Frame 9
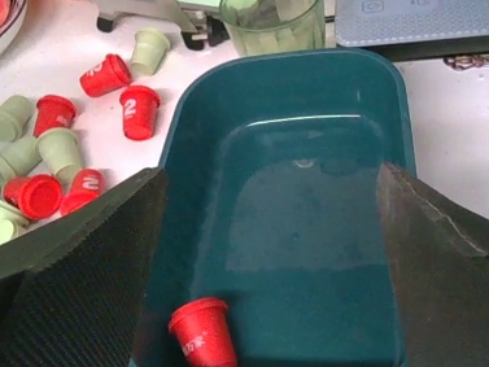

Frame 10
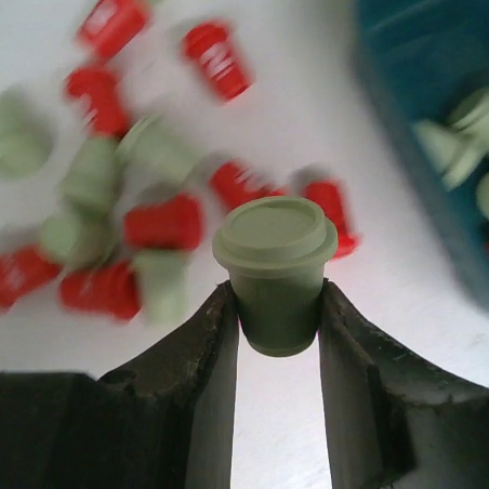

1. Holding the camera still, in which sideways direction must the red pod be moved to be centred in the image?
Right
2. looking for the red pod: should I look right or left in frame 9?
Left
